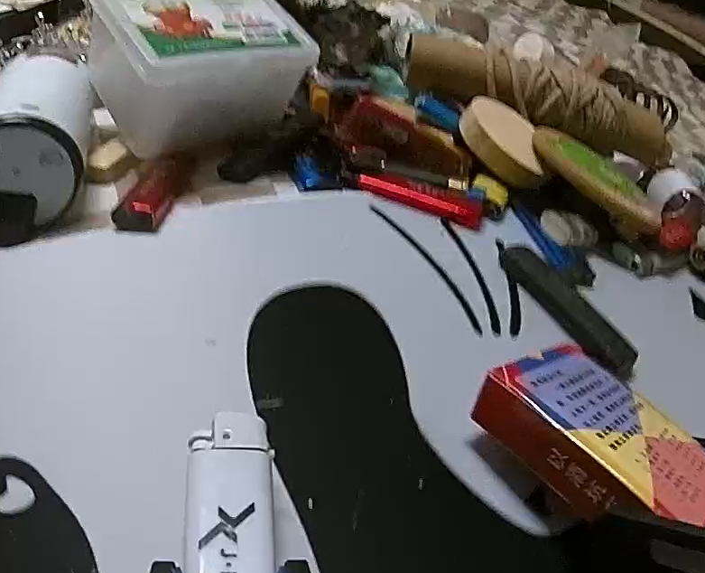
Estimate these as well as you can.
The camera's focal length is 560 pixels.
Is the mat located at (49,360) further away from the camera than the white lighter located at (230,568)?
Yes
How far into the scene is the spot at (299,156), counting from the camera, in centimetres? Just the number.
31.0
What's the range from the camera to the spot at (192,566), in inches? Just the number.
4.1
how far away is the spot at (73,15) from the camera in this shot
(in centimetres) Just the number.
42.0
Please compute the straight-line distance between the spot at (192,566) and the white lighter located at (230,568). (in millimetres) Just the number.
9
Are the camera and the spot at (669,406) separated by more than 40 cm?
No
